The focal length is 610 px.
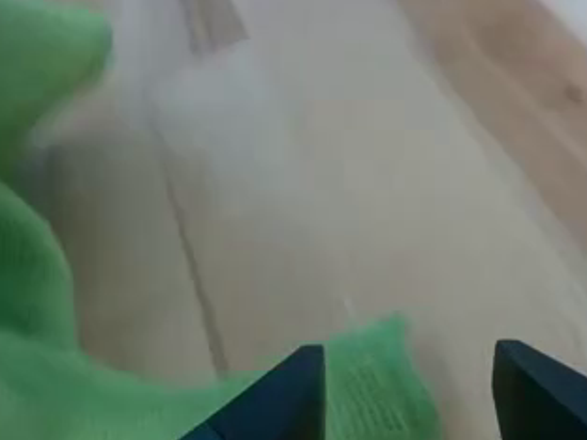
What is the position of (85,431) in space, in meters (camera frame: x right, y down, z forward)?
(-0.046, 0.048, 0.138)

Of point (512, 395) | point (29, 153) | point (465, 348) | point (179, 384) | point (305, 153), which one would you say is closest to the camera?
point (512, 395)

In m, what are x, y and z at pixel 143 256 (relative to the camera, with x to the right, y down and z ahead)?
(-0.045, 0.011, 0.190)

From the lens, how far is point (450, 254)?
0.500ft

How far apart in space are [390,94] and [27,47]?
4.09 inches

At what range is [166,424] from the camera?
0.453 ft

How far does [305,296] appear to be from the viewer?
0.161m

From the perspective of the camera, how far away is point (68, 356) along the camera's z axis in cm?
15.3

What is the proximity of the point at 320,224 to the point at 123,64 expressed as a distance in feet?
0.415

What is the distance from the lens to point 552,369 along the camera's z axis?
8.7 cm

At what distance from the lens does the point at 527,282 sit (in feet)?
0.461

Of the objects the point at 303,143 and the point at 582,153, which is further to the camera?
the point at 303,143

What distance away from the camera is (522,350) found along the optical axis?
0.097 m

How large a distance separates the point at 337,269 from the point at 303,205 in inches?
1.00

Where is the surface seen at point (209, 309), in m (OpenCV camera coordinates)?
(-0.023, 0.025, 0.170)

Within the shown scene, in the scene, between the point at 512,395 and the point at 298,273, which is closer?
the point at 512,395

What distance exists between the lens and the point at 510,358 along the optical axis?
0.093 m

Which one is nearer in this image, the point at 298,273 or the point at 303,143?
the point at 298,273

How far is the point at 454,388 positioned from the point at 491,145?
0.070 m

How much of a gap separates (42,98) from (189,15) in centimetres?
9.0

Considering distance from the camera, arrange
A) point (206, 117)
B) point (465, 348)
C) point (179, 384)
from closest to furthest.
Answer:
1. point (465, 348)
2. point (179, 384)
3. point (206, 117)

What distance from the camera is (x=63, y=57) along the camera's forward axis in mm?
183

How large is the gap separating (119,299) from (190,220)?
0.103 ft
